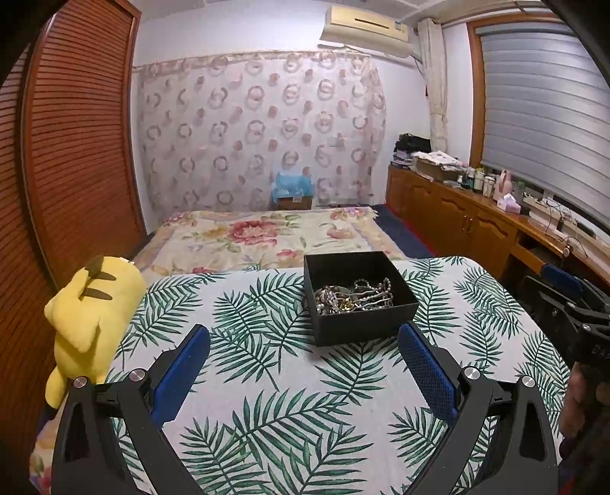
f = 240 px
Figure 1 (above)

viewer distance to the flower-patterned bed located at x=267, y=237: 1.175 meters
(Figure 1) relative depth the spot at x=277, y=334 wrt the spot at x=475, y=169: -1.160 meters
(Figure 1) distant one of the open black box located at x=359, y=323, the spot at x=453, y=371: the open black box located at x=359, y=323
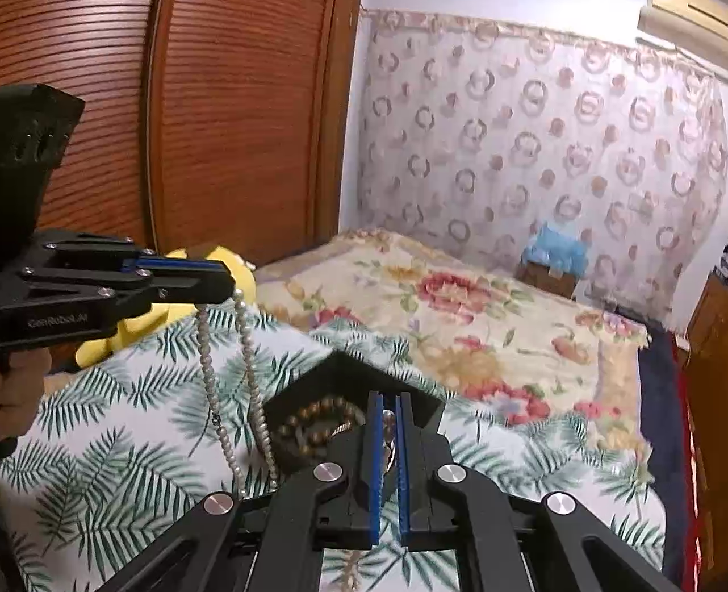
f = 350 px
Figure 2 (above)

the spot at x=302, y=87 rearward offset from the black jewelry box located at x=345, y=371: 0.785 meters
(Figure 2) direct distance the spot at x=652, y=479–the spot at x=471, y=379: 0.534 meters
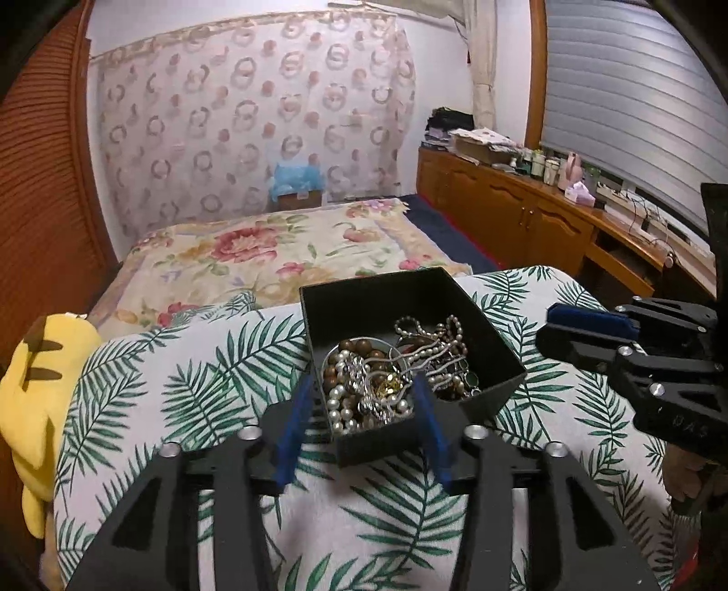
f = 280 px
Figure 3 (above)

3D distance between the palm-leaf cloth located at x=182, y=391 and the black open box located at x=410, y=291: 0.219 meters
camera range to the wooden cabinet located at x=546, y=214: 1.115 meters
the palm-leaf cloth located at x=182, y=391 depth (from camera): 0.195 meters
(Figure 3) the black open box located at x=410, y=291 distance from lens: 0.245 meters
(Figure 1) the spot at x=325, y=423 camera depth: 0.188 meters
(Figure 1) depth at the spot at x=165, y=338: 0.266 meters
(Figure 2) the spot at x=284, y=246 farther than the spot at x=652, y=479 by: 0.883 meters
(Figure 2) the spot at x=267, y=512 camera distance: 0.064 meters
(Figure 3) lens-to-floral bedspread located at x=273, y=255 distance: 0.940 meters
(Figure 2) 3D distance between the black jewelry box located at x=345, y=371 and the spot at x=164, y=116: 0.872 meters
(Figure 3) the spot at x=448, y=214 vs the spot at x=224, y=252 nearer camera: the spot at x=224, y=252
